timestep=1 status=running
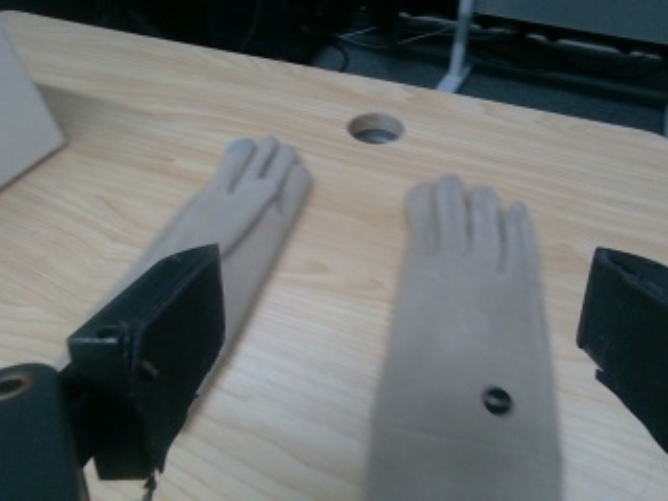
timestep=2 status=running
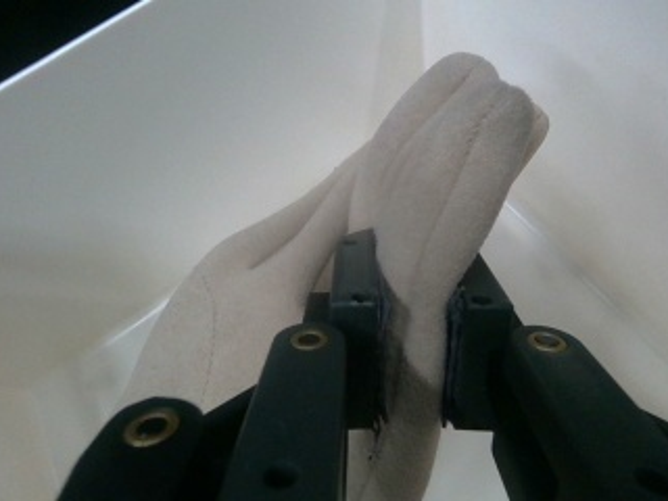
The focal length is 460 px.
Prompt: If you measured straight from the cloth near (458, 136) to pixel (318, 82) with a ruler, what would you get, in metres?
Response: about 0.135 meters

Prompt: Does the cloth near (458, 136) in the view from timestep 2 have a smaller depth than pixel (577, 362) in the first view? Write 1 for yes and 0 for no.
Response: 1

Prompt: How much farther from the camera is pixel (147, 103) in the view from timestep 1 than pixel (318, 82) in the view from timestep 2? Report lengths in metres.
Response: 0.226 meters

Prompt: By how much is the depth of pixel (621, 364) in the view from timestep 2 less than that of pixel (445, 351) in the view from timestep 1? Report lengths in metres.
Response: 0.040 meters

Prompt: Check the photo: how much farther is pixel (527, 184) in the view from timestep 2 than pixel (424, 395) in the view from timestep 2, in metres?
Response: about 0.132 meters

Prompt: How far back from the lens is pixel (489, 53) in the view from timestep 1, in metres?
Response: about 1.799 meters

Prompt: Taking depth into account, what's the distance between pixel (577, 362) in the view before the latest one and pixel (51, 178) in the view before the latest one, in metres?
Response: about 0.394 meters

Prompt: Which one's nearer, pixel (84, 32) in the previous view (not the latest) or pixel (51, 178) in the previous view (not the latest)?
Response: pixel (51, 178) in the previous view (not the latest)

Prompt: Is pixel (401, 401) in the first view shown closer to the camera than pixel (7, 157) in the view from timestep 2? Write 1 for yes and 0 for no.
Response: 0

